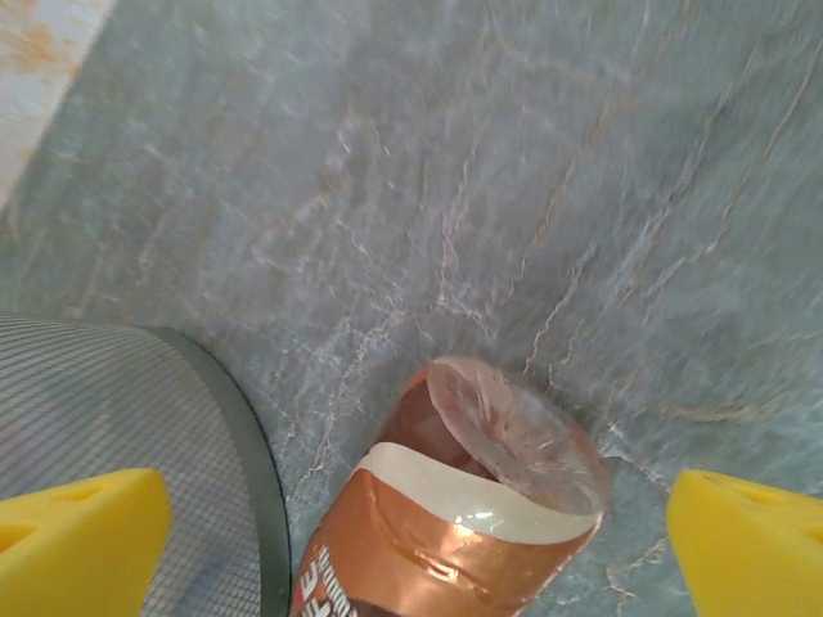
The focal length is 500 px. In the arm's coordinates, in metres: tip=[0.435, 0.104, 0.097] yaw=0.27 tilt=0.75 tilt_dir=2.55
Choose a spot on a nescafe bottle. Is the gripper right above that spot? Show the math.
Nescafe bottle: at (479, 491)
Spot straight below the gripper: (456, 475)
Error right in the image ≈ 0.005 m
Error up in the image ≈ -0.002 m
Image right, in the arm's axes = (cos(yaw), sin(yaw)) = (cos(0.27), sin(0.27)) = (0.964, 0.267)
Image up, in the arm's axes = (-sin(yaw), cos(yaw)) = (-0.267, 0.964)
Move = error right × image right + error up × image up = 0.005 × (0.964, 0.267) + (-0.002) × (-0.267, 0.964) = (0.005, -0.001) m
New position = tip + move = (0.435, 0.104) + (0.005, -0.001) = (0.440, 0.103) m
Length of the move = √(0.005² + (-0.001)²) = 0.005 m
Lined up (within 0.02 m)? 0.005 < 0.02, so yes
